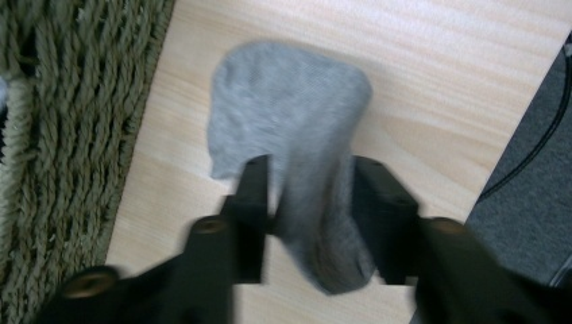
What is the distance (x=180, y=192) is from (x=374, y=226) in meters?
0.125

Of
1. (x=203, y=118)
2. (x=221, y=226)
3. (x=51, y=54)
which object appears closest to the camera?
(x=221, y=226)

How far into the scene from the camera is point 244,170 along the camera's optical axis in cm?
9.5

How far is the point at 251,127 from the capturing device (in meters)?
0.147

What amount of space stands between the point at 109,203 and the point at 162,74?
3.15 inches

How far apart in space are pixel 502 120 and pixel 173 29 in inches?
6.74

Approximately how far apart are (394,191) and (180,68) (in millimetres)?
131

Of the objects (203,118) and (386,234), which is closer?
(386,234)

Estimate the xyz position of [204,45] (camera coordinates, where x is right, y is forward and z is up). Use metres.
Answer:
(-0.042, 0.154, 0.062)

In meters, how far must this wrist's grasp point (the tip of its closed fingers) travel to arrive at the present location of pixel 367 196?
0.030

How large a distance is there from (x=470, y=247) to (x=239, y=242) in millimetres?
54

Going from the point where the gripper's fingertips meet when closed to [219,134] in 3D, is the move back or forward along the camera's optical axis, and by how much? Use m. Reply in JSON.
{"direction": "forward", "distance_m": 0.044}

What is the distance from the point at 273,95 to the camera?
0.454 feet

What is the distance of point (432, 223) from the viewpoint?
73 mm

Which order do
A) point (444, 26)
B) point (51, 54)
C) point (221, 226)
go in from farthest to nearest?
point (444, 26)
point (51, 54)
point (221, 226)

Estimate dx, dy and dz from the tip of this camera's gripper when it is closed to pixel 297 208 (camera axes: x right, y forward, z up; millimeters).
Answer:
(-4, -6, -8)

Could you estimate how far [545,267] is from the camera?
0.774 m

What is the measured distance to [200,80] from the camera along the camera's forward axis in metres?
0.158

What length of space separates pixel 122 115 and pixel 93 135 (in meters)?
0.019

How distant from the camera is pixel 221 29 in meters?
0.151

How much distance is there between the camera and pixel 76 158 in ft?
0.428

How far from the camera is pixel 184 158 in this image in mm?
168

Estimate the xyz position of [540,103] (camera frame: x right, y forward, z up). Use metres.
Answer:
(0.612, 0.695, 0.143)

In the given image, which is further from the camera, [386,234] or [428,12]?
[428,12]

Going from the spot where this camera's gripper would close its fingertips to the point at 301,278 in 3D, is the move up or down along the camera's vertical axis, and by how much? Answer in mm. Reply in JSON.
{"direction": "down", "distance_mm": 59}

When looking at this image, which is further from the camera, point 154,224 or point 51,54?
point 154,224

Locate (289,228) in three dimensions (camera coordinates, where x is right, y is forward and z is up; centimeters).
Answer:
(0.2, 10.5, -2.4)
